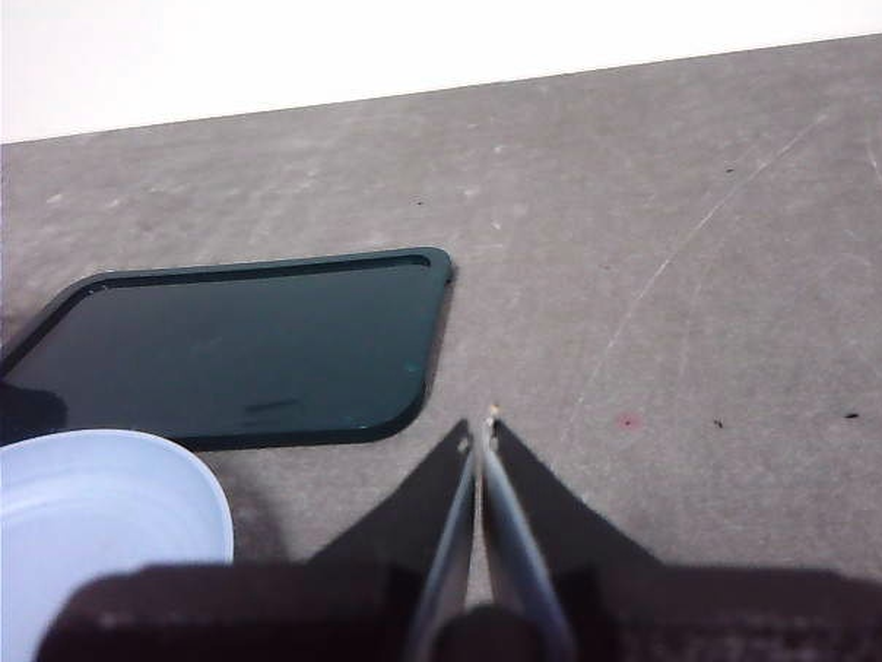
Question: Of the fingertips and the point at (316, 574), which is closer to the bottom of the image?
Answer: the point at (316, 574)

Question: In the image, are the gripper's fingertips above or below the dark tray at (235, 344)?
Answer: below

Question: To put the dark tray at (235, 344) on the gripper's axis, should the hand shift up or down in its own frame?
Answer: down

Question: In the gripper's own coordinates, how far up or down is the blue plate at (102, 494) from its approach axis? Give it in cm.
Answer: 11.0 down

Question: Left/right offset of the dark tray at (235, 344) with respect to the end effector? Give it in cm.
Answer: 13.6 left

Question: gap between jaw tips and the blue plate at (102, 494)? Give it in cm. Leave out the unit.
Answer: 24.4

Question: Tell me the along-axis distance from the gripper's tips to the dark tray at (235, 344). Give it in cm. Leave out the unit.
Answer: 23.3

